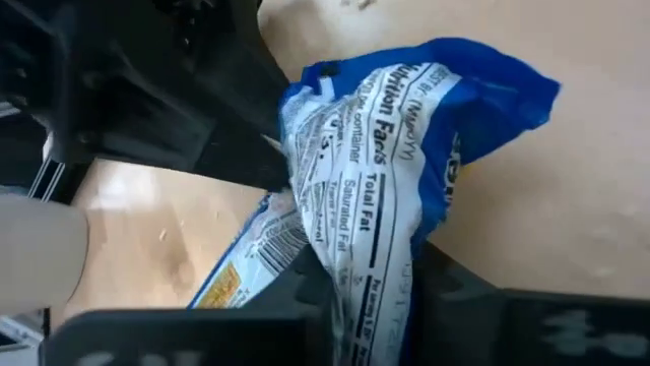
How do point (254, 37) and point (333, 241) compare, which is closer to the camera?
point (333, 241)
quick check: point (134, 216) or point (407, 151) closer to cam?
point (407, 151)
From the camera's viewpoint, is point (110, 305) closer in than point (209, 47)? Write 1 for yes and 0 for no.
0
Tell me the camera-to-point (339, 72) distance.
0.099 meters
